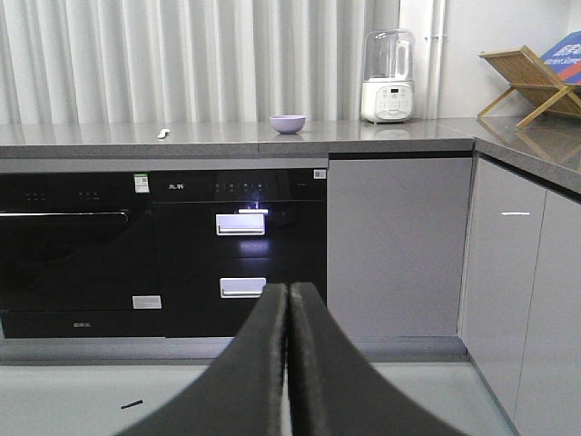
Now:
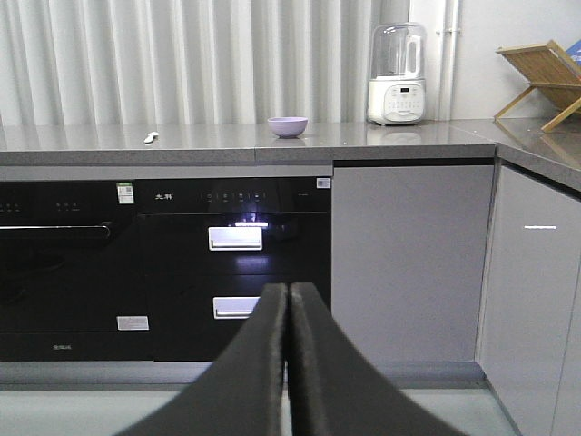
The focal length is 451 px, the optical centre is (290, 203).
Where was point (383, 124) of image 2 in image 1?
[375, 122]
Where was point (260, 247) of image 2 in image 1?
[262, 232]
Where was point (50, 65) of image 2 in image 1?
[67, 68]
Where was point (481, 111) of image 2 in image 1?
[466, 110]
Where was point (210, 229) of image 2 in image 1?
[217, 216]
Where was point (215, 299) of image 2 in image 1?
[222, 279]
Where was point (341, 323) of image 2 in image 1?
[336, 302]
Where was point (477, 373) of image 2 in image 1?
[460, 347]
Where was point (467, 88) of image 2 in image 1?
[453, 89]
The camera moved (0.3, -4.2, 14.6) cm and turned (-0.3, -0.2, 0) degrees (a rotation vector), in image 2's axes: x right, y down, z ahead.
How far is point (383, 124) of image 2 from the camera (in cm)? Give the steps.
Match in image 1: (375, 122)
Lens distortion: small
With the camera's turn undone = (375, 122) rotated by (0.3, 0.2, 0) degrees = (377, 120)
Disparity in x = 377 - 383 = -6 px, too small to triangulate
Estimated depth: about 168.8 cm
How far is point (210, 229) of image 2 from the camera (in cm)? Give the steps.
Match in image 1: (217, 216)
Lens distortion: small
With the camera's turn undone = (217, 216) rotated by (0.3, 0.2, 0) degrees = (219, 214)
Disparity in y = 214 - 229 = -15 px
Pixels from centre = 214 - 203 = 11 px
Depth = (focal length * move down - pixels from centre * move ahead) / disparity = (451 * (-4.2) - 11 * 14.6) / (-15) = (-1894.2 - 160.6) / (-15) = -2054.8 / (-15) = 137.0 cm
